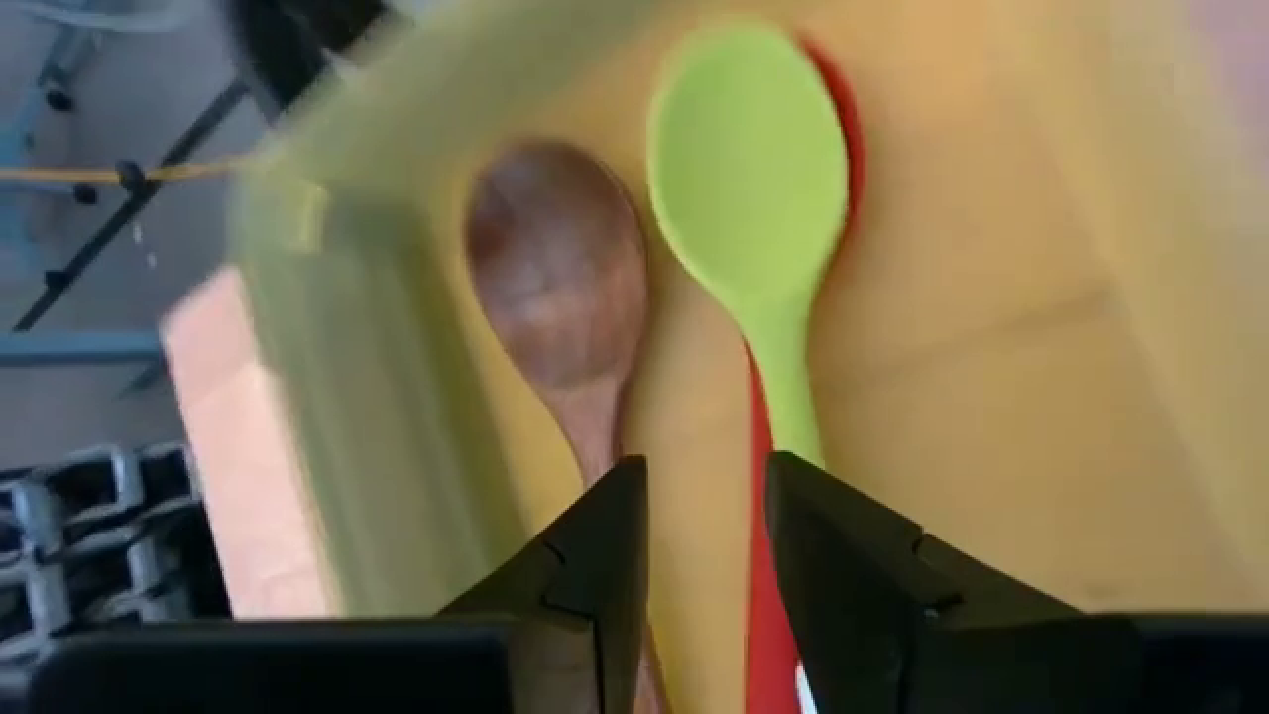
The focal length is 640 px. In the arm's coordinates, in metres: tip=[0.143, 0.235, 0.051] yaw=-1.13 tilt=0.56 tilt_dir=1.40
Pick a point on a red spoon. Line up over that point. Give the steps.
Red spoon: pixel (756, 429)
Where the gripper would land: (775, 437)
Gap right in the image ≈ -0.010 m
Gap up in the image ≈ 0.000 m
Image right, in the arm's axes = (cos(yaw), sin(yaw)) = (cos(-1.13), sin(-1.13)) = (0.427, -0.904)
Image up, in the arm's axes = (-sin(yaw), cos(yaw)) = (0.904, 0.427)
Move = gap right * image right + gap up * image up = -0.010 * (0.427, -0.904) + 0.000 * (0.904, 0.427) = (-0.004, 0.009) m
New position = tip + move = (0.143, 0.235) + (-0.004, 0.009) = (0.139, 0.244) m
Distance to move = sqrt((-0.004)^2 + 0.009^2) = 0.010 m
Lined up already (within 0.02 m)? 0.010 < 0.02, so yes
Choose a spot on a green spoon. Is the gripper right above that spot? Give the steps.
Green spoon: pixel (754, 189)
Where the gripper would land: (775, 437)
Gap right in the image ≈ -0.005 m
Gap up in the image ≈ 0.059 m
Image right, in the arm's axes = (cos(yaw), sin(yaw)) = (cos(-1.13), sin(-1.13)) = (0.427, -0.904)
Image up, in the arm's axes = (-sin(yaw), cos(yaw)) = (0.904, 0.427)
Move = gap right * image right + gap up * image up = -0.005 * (0.427, -0.904) + 0.059 * (0.904, 0.427) = (0.051, 0.030) m
New position = tip + move = (0.143, 0.235) + (0.051, 0.030) = (0.194, 0.265) m
Distance to move = sqrt(0.051^2 + 0.030^2) = 0.059 m
Lined up (within 0.02 m)? 0.059 >= 0.02, so no
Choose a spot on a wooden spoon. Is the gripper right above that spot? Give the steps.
Wooden spoon: pixel (566, 278)
Where the gripper would land: (775, 437)
Gap right in the image ≈ -0.063 m
Gap up in the image ≈ 0.041 m
Image right, in the arm's axes = (cos(yaw), sin(yaw)) = (cos(-1.13), sin(-1.13)) = (0.427, -0.904)
Image up, in the arm's axes = (-sin(yaw), cos(yaw)) = (0.904, 0.427)
Move = gap right * image right + gap up * image up = -0.063 * (0.427, -0.904) + 0.041 * (0.904, 0.427) = (0.010, 0.074) m
New position = tip + move = (0.143, 0.235) + (0.010, 0.074) = (0.153, 0.309) m
Distance to move = sqrt(0.010^2 + 0.074^2) = 0.075 m
Lined up (within 0.02 m)? 0.075 >= 0.02, so no
